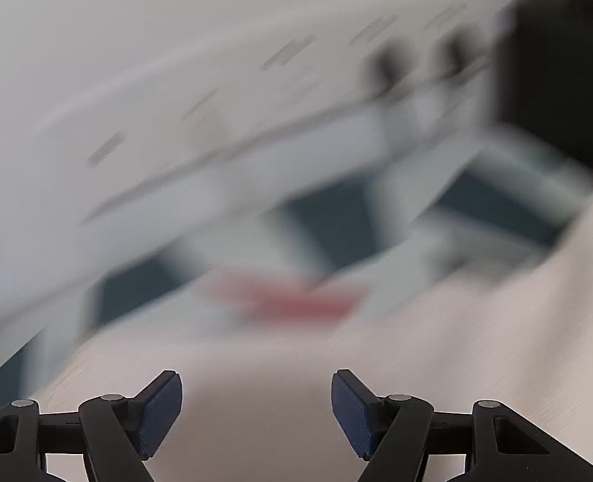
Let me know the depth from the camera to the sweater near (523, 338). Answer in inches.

Around 7.8in

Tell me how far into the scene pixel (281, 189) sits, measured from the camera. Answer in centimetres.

Around 37.2cm

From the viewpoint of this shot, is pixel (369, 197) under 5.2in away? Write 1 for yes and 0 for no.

0

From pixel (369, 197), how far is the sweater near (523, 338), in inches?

Around 6.8in

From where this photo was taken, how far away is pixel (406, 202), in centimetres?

Around 31.4cm

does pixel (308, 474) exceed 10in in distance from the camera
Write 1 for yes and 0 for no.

0

